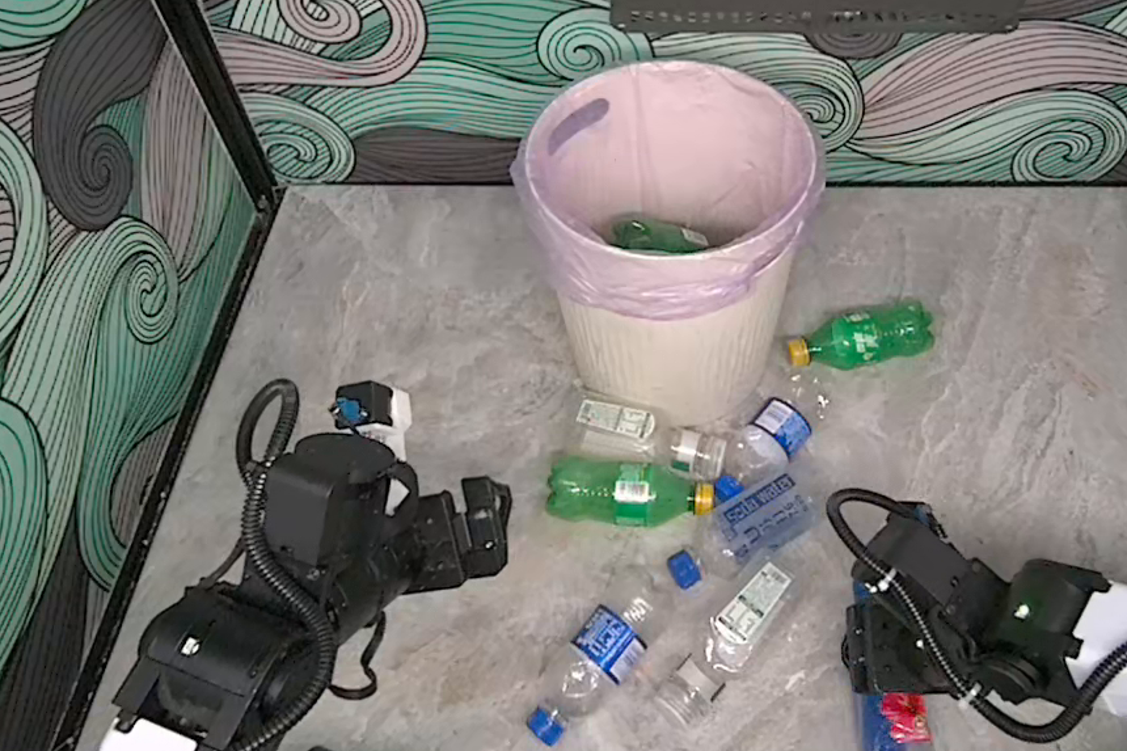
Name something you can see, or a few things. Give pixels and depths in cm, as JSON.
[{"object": "green bottle near bin", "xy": [899, 330], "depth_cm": 103.3}, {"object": "white ribbed waste bin", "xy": [700, 365], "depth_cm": 91.5}]
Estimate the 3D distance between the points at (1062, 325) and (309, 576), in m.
0.882
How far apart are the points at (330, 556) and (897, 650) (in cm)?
44.6
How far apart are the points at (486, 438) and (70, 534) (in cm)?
39.1
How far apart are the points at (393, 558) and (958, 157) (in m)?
0.901
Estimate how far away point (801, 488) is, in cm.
91.1
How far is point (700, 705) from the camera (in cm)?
80.0
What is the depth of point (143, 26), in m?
1.018
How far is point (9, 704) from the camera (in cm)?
80.6
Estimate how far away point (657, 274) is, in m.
0.789
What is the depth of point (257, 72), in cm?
114.5
